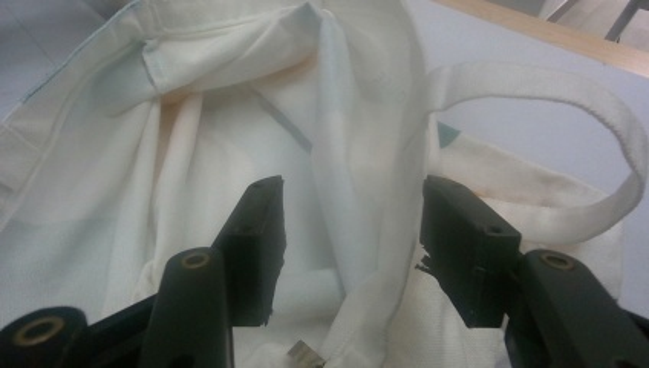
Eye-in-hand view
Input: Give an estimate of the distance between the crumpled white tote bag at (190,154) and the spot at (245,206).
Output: 0.156 metres
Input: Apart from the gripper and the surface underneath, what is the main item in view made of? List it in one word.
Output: Cloth
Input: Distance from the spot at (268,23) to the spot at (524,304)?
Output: 0.227 metres
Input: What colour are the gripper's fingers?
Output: Black
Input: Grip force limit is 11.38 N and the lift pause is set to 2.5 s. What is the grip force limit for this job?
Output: 11.38 N
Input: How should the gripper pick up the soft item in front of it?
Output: Pinch a fold or the strap gently
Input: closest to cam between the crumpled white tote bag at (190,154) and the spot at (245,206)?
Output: the spot at (245,206)
